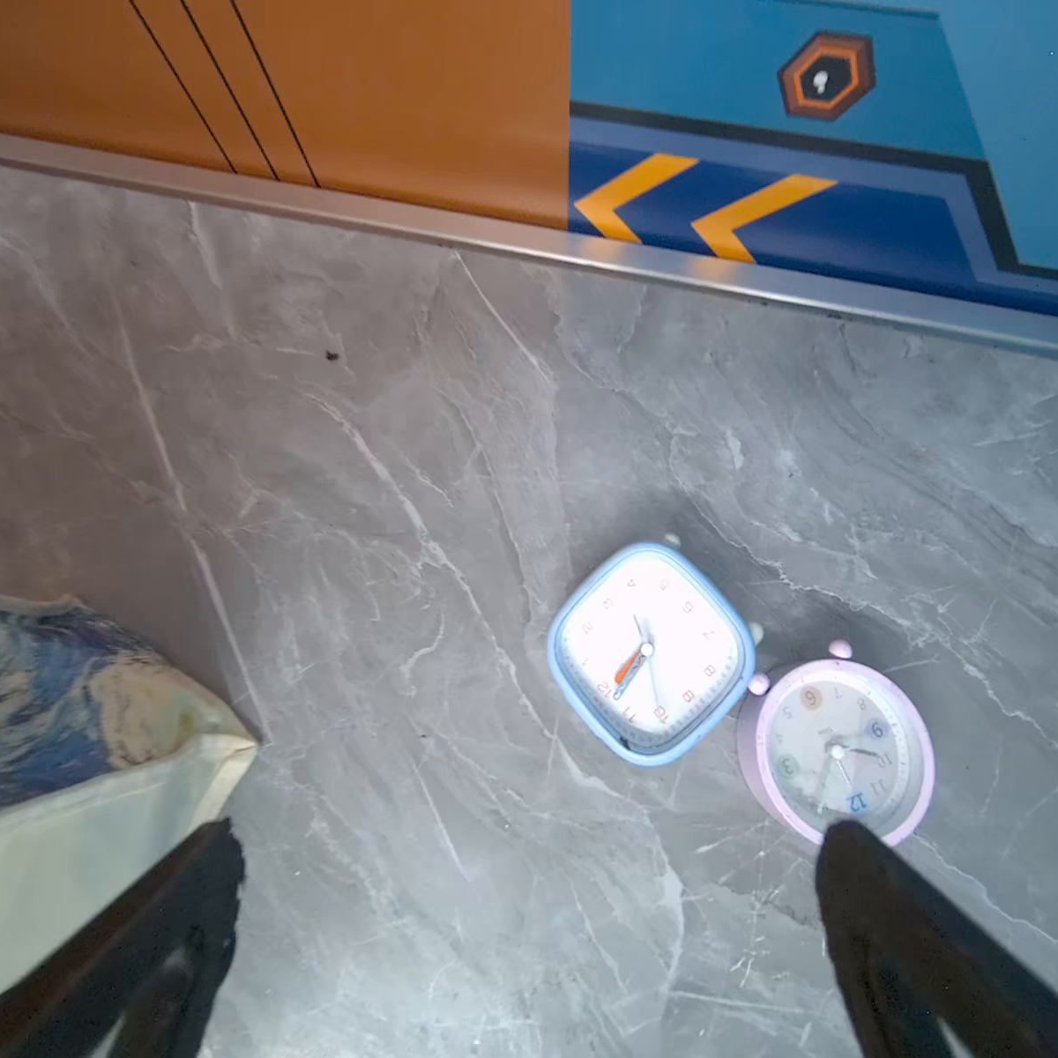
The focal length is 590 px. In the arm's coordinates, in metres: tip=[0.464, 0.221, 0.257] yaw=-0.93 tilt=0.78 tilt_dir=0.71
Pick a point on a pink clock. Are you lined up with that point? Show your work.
Pink clock: at (837, 751)
Going straight down, the gripper lands at: (561, 761)
Gap right in the picture ≈ 0.136 m
Gap up in the picture ≈ 0.008 m
Picture right, in the arm's axes = (cos(yaw), sin(yaw)) = (cos(-0.93), sin(-0.93)) = (0.598, -0.802)
Picture up, in the arm's axes = (-sin(yaw), cos(yaw)) = (0.802, 0.598)
Move = gap right · picture right + gap up · picture up = 0.136 · (0.598, -0.802) + 0.008 · (0.802, 0.598) = (0.088, -0.104) m
Goal = tip + move = (0.464, 0.221) + (0.088, -0.104) = (0.552, 0.117) m
Length of the move = √(0.088² + (-0.104)²) = 0.136 m
Lined up (within 0.02 m)? 0.136 ≥ 0.02, so no
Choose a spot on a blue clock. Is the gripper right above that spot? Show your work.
Blue clock: at (650, 653)
Going straight down, the gripper lands at: (561, 761)
Gap right in the picture ≈ 0.046 m
Gap up in the picture ≈ 0.052 m
Picture right, in the arm's axes = (cos(yaw), sin(yaw)) = (cos(-0.93), sin(-0.93)) = (0.598, -0.802)
Picture up, in the arm's axes = (-sin(yaw), cos(yaw)) = (0.802, 0.598)
Move = gap right · picture right + gap up · picture up = 0.046 · (0.598, -0.802) + 0.052 · (0.802, 0.598) = (0.069, -0.006) m
Goal = tip + move = (0.464, 0.221) + (0.069, -0.006) = (0.533, 0.215) m
Length of the move = √(0.069² + (-0.006)²) = 0.069 m
Lined up (within 0.02 m)? 0.069 ≥ 0.02, so no
